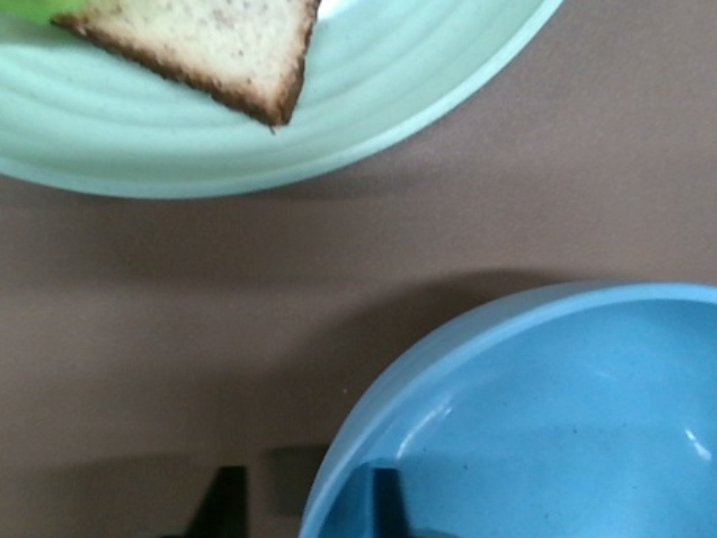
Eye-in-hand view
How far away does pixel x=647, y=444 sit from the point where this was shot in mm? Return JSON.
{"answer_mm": 161}
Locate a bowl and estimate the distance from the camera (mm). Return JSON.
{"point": [593, 472], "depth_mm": 164}
